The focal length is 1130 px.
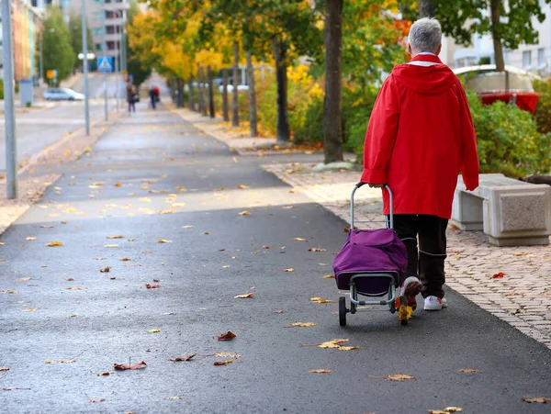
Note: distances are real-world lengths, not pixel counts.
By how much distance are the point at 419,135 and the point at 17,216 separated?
7.66 metres

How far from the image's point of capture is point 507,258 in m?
9.34

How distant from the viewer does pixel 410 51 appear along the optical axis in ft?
22.5

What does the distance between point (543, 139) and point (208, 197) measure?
17.3 ft

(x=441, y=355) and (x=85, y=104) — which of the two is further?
(x=85, y=104)

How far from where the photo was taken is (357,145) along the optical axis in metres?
19.7

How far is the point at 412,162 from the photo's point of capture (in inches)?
264

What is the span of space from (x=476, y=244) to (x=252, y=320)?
391cm

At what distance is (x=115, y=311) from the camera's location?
7293 millimetres

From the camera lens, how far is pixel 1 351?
6.11m

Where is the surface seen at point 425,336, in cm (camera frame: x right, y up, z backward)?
(84, -72, -630)

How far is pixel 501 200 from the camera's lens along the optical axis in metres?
9.92

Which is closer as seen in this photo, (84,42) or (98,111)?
(84,42)

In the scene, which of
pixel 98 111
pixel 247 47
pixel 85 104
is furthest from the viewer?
pixel 98 111

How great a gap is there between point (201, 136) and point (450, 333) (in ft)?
103

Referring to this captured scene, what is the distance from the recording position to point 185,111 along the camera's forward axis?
7950 centimetres

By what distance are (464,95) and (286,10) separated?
60.7 feet

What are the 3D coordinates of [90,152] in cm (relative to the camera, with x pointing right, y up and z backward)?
(-464, 136, -2831)

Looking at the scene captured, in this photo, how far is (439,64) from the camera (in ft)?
22.1

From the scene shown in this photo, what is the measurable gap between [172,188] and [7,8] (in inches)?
151

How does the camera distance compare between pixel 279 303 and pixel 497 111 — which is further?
pixel 497 111

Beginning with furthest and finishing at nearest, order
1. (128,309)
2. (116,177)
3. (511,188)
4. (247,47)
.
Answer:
(247,47) > (116,177) > (511,188) > (128,309)

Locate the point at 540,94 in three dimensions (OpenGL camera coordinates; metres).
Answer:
(5.76, 2.46, -24.53)
